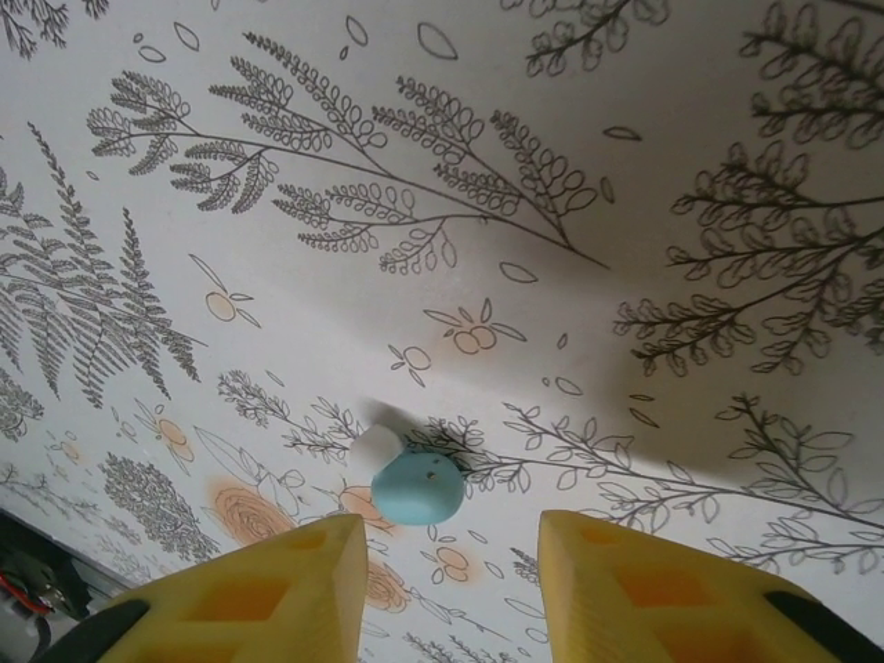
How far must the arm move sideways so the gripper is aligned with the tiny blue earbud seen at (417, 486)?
Maybe 0.007 m left.
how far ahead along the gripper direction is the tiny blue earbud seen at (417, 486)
0.021 m from the fingertips.
